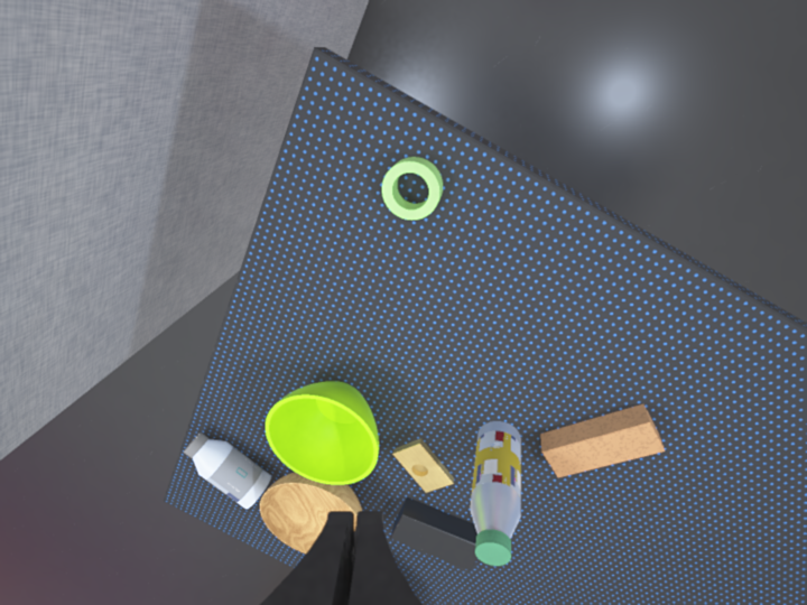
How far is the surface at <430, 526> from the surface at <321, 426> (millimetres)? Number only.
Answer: 184
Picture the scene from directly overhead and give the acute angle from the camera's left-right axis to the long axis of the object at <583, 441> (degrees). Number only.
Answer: 33
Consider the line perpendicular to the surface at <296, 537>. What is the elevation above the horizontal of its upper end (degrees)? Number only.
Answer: 18
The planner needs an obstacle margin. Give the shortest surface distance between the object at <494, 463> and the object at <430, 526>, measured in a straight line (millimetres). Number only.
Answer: 125
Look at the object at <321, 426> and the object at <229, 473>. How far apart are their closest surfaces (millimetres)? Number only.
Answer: 108
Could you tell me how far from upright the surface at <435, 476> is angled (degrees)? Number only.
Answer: 90
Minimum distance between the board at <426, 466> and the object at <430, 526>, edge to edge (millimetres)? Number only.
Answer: 30
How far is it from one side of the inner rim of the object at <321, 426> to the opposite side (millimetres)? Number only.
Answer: 116
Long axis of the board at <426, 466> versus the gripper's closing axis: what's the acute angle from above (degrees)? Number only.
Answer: 54
